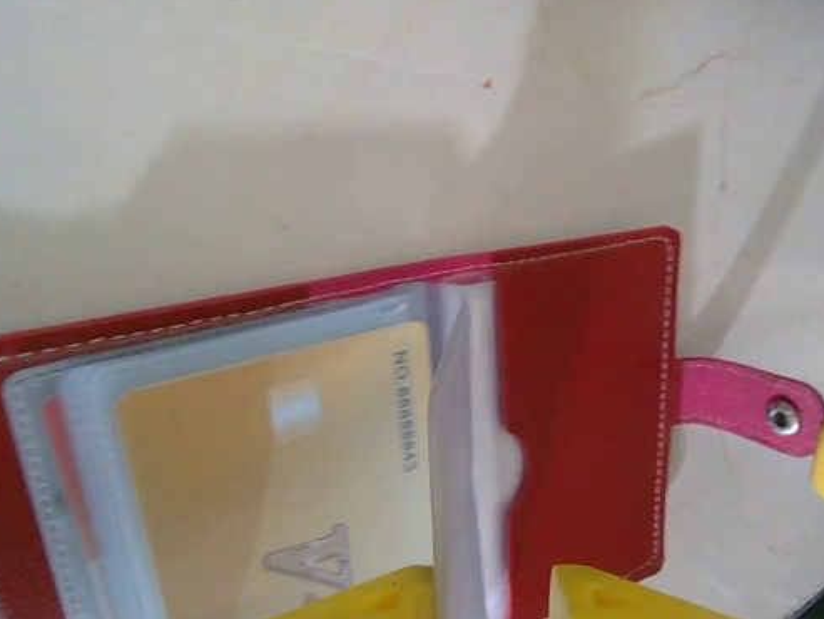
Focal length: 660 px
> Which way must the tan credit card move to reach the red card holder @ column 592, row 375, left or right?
right
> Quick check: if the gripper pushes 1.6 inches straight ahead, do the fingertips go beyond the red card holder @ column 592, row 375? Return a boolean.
false
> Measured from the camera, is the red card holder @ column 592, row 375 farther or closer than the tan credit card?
farther
